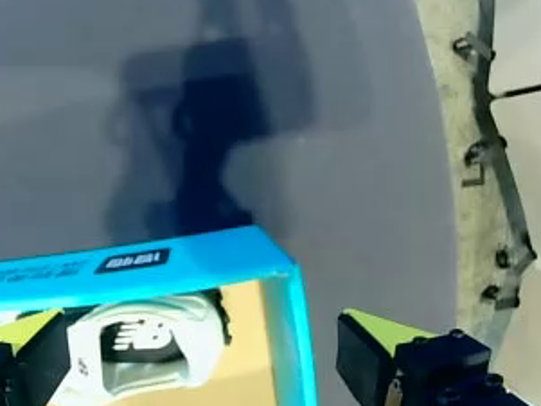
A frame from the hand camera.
Prompt: What's the depth to the point at x=162, y=128?
Response: 34.0 cm.

Prompt: Which is closest to the camera between the point at x=297, y=326 and the point at x=252, y=349?
Response: The point at x=297, y=326.

Prompt: Checking: how far is the point at x=126, y=299 from my camera right now?
Response: 21.3 cm.

Prompt: Report the depth value at the point at x=272, y=169.
Response: 36.5 cm.

Prompt: How far are the point at x=119, y=72 and the point at x=162, y=128 from each other?
Response: 7.0 cm.

Prompt: Estimate how far from the lens the point at x=72, y=15 is.
Response: 30.9 cm.

Prompt: How distant is the point at x=252, y=349 from the point at x=72, y=15?
Response: 39.2 cm.

Prompt: Tell me how far into the scene the point at x=119, y=72 sits, measured from the camera.
Response: 32.7 cm.

